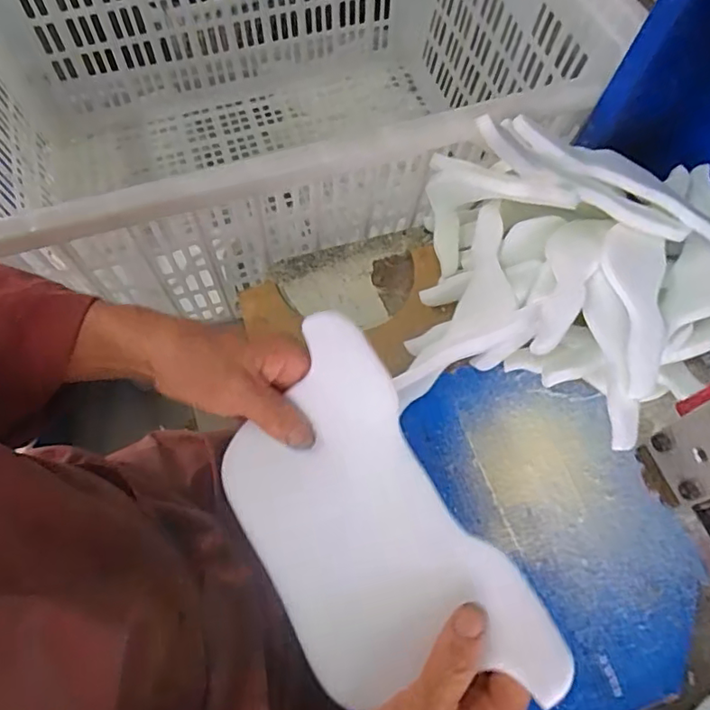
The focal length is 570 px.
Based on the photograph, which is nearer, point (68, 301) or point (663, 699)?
point (68, 301)

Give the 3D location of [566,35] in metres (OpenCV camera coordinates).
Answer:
(0.260, -0.395, 0.663)

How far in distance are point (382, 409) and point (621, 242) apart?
0.309 metres

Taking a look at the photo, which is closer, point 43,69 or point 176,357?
point 176,357

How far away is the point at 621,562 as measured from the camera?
1.673 feet

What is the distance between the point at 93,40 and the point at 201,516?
755 mm

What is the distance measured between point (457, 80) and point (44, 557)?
0.899 meters

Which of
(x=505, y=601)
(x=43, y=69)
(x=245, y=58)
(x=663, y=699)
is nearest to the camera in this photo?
(x=505, y=601)

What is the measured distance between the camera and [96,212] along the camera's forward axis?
469mm

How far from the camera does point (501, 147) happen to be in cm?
43.0

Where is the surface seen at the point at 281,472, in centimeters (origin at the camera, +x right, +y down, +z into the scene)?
(-4.7, 7.3, 37.5)

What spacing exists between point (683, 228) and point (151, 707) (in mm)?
552

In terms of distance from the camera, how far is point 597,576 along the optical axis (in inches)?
19.83

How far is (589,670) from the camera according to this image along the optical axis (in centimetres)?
47.9

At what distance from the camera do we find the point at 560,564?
0.507m

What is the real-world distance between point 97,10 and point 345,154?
0.592 metres

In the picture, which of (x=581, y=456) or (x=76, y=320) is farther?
(x=581, y=456)

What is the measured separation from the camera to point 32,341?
0.351 m

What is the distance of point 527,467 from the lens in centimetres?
53.5

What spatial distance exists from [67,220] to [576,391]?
0.495 metres

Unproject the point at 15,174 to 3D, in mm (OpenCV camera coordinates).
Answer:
(-471, -252, 760)

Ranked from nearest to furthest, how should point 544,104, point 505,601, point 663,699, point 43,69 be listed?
point 505,601
point 663,699
point 544,104
point 43,69

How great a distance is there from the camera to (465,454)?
0.539 metres
